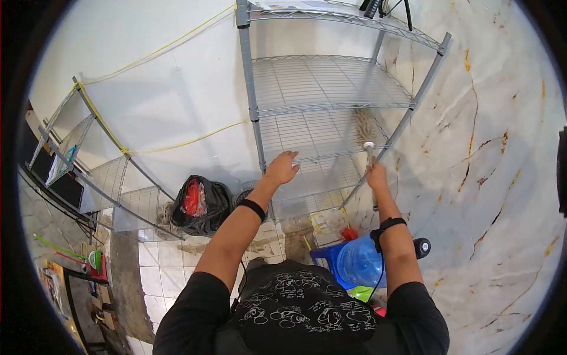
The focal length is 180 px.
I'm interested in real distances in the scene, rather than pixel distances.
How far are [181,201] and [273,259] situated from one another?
0.81m

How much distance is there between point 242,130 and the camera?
1011mm

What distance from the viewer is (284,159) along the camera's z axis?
0.54m

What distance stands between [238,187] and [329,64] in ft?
3.72

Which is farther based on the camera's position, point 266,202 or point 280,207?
point 280,207

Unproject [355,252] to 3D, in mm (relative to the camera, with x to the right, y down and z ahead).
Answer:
(301, 397, 809)

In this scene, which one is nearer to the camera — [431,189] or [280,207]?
[431,189]

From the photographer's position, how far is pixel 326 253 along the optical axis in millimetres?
999

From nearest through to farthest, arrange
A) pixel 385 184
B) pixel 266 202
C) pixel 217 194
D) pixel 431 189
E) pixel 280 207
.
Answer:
pixel 266 202
pixel 385 184
pixel 431 189
pixel 217 194
pixel 280 207

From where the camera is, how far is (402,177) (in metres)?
0.76

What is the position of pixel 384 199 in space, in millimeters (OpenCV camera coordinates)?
(262, 79, 481)

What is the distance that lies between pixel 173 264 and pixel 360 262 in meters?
1.48

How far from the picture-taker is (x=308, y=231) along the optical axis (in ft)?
4.75

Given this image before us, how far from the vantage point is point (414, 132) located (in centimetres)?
64.1

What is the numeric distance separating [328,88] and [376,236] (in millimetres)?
478

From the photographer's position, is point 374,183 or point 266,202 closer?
point 266,202

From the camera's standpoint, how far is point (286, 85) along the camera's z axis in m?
0.52

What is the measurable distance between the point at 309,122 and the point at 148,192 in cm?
129.2

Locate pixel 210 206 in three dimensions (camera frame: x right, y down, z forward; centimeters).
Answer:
(-49.9, 20.0, 97.3)

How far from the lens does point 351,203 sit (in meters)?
1.39

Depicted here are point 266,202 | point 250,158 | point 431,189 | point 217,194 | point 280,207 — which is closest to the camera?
point 266,202

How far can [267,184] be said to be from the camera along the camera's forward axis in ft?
1.51

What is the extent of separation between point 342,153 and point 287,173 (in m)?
0.30
